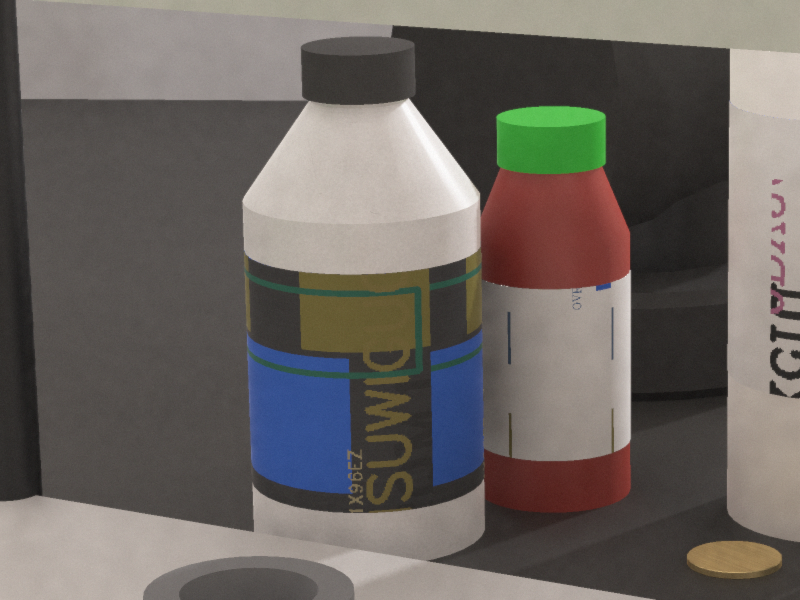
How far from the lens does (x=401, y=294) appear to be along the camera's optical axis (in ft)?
2.499

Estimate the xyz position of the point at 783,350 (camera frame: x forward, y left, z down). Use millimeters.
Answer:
(780, -101, 13)

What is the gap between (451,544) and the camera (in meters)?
0.786

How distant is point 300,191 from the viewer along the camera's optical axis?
76.3cm

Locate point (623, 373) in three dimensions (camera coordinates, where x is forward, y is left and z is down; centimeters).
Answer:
(82.0, -6.2, 2.0)

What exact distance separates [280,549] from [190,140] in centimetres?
59.9

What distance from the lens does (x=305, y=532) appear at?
2.563ft

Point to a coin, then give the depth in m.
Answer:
[734, 560], 0.771 m

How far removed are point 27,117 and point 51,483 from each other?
22.45 inches

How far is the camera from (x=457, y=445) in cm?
78.2

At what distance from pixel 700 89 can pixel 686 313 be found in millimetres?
69

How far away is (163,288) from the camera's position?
3.524ft

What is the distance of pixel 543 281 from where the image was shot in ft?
2.632

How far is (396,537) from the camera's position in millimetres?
777

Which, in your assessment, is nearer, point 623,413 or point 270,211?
point 270,211

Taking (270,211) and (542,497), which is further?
(542,497)

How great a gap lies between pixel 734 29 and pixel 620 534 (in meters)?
0.389

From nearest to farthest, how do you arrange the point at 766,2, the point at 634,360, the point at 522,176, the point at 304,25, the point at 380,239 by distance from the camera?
the point at 766,2 < the point at 380,239 < the point at 522,176 < the point at 634,360 < the point at 304,25
